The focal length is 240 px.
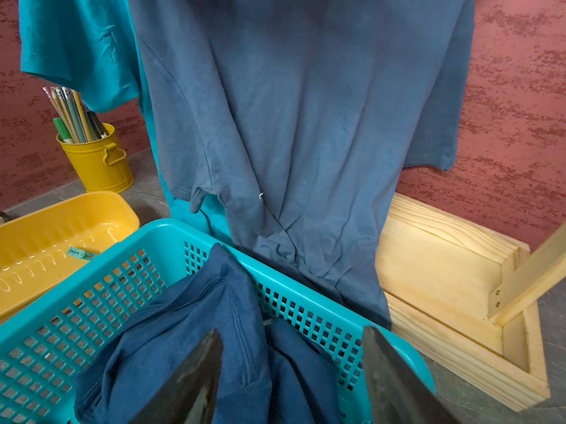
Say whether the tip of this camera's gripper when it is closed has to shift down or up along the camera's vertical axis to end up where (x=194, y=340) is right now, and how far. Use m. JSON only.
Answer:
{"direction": "down", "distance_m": 0.063}

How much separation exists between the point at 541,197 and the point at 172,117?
577 mm

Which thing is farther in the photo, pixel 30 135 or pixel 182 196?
pixel 30 135

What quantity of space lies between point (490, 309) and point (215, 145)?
44.2 centimetres

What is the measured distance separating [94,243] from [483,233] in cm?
67.3

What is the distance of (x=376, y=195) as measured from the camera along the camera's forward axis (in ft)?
1.163

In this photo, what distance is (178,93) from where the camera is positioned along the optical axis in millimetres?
245

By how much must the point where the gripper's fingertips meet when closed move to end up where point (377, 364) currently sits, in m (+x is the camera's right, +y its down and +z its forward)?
(0.027, -0.003, -0.019)

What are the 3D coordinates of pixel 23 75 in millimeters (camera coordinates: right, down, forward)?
(-516, -253, 481)

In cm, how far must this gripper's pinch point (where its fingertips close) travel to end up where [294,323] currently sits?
19.1

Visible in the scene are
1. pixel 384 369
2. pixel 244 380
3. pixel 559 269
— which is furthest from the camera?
pixel 559 269

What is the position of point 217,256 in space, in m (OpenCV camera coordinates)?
(-0.076, 0.048, 0.277)

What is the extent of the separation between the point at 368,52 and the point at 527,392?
1.282 feet

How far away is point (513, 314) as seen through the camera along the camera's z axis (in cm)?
31.3

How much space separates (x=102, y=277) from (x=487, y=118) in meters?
0.587

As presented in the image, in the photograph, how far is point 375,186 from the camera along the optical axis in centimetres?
35.3

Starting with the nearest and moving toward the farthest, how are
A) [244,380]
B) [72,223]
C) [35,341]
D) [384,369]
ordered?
[384,369], [244,380], [35,341], [72,223]

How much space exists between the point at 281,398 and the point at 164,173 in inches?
11.10

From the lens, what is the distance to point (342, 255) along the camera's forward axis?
35.6 centimetres

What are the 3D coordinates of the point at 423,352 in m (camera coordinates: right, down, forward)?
(0.185, 0.171, 0.311)

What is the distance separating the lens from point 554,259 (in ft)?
0.859

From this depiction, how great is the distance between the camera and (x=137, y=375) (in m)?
0.219

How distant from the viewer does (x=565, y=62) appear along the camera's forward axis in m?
0.305

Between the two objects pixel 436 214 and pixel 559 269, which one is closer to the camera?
pixel 559 269

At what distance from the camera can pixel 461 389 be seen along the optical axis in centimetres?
28.7

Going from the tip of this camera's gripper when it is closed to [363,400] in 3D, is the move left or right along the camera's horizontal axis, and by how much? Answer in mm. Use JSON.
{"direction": "right", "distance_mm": 83}

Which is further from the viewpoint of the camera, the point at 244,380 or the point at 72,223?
the point at 72,223
